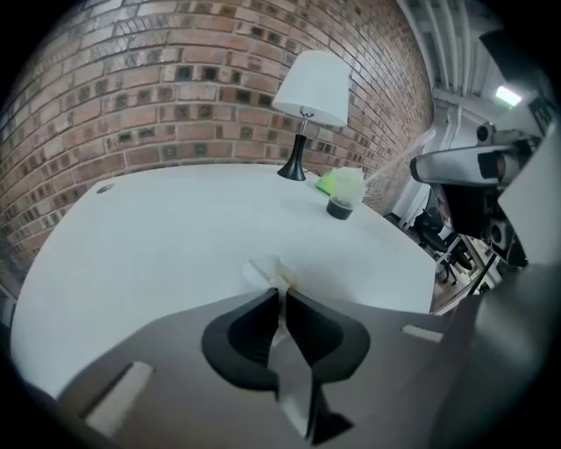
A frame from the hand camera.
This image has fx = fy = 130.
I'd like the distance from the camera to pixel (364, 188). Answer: About 22.2cm.
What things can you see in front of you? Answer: I can see a white table, a lamp with a white shade, a brick wall, a small pale object near my gripper, a green and whitish item by the lamp, and part of a robot arm on the right.
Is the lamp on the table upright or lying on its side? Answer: Upright.
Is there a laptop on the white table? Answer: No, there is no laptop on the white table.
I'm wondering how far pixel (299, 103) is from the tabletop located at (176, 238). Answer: About 33.8cm.
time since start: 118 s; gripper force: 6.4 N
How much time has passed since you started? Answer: 118 seconds have passed since I started.
